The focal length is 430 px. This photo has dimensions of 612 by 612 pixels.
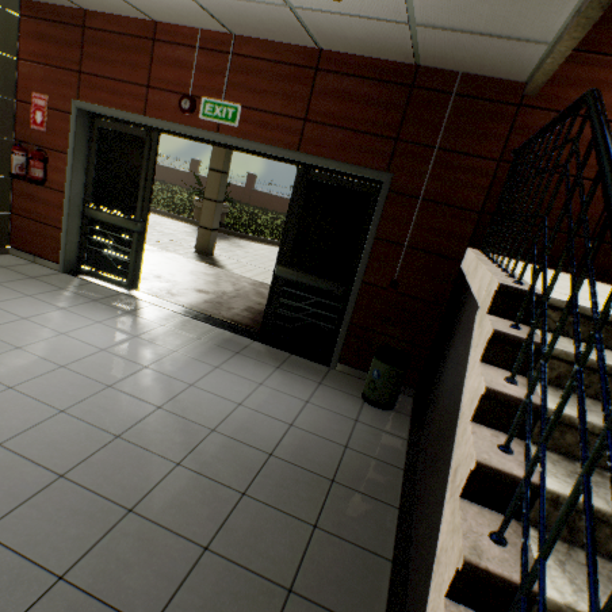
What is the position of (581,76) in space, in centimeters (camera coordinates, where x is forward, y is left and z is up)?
(396, -243, 203)

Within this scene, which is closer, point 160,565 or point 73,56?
point 160,565

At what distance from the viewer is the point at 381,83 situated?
4406 millimetres

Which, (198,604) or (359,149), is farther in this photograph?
(359,149)

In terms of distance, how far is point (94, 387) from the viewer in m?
3.52

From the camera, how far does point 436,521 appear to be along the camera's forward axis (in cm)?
229

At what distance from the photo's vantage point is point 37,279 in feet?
18.1

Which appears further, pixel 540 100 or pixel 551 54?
pixel 540 100

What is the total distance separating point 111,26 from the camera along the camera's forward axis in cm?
508

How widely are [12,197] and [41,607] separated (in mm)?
5873

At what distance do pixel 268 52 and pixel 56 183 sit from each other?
334 cm

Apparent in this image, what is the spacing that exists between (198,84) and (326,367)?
3.58 meters

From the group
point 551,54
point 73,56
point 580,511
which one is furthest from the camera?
point 73,56

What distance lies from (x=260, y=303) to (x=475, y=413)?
5259 millimetres

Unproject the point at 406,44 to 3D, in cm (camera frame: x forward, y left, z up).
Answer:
(377, -86, 224)

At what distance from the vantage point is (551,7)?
2.64m

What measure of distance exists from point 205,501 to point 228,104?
4.13m

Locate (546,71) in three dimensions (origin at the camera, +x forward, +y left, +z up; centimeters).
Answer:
(340, -182, 179)

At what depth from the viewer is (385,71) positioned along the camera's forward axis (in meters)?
4.37

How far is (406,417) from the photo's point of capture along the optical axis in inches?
175

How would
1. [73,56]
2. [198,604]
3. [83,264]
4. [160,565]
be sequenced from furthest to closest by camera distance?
[83,264] > [73,56] > [160,565] > [198,604]

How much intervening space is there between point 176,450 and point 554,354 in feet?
8.02

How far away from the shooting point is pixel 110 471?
2.69m
